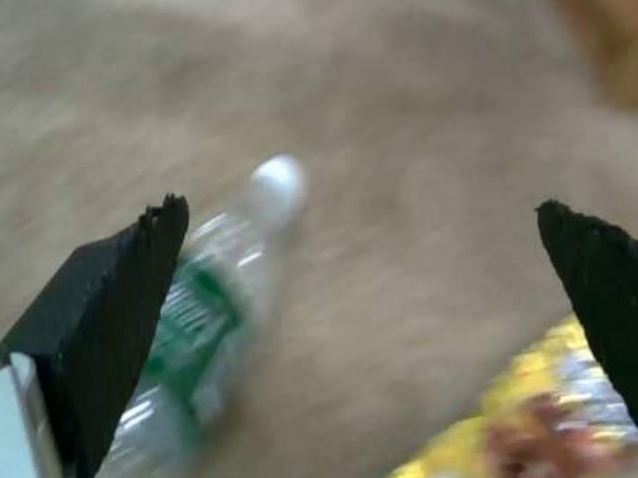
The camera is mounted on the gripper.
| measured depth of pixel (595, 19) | 56 centimetres |
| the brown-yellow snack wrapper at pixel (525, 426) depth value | 28 centimetres |
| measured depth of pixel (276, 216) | 32 centimetres |
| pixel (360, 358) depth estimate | 29 centimetres |
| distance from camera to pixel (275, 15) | 47 centimetres |
